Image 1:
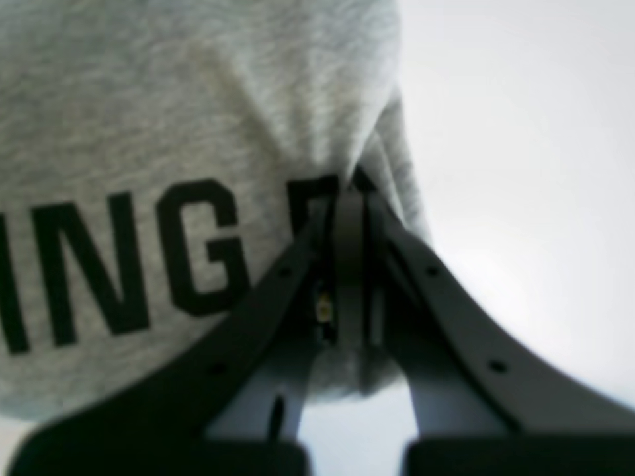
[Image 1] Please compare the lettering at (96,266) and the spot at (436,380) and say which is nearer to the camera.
spot at (436,380)
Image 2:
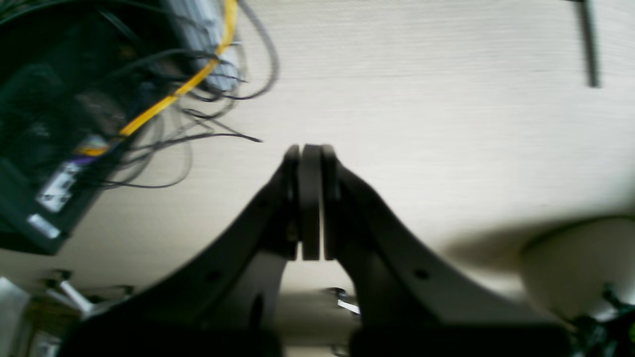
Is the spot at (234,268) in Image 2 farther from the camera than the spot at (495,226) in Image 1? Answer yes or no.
No
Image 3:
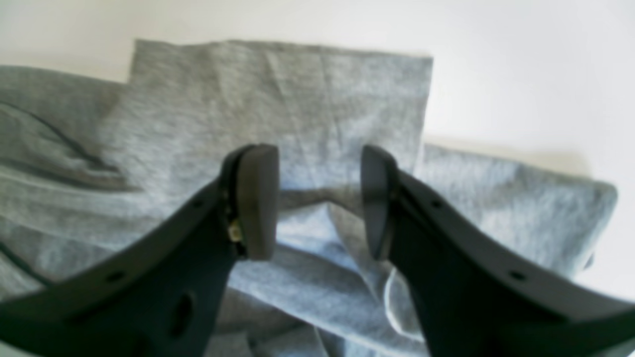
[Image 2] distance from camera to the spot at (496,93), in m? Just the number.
0.32
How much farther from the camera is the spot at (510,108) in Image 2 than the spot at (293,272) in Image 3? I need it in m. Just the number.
0.19
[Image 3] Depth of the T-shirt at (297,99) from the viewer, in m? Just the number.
0.17
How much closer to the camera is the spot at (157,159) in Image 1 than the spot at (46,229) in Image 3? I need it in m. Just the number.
0.04
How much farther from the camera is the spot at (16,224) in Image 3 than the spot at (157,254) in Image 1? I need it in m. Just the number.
0.04
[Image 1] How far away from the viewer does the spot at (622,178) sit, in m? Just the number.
0.11
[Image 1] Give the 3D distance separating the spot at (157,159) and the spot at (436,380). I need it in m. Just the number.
0.10
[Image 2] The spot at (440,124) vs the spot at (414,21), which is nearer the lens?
spot at (414,21)
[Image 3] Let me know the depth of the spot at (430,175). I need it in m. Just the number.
0.16
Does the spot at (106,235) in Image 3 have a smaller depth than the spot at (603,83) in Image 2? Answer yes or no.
Yes
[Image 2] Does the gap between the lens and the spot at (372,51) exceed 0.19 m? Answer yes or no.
Yes
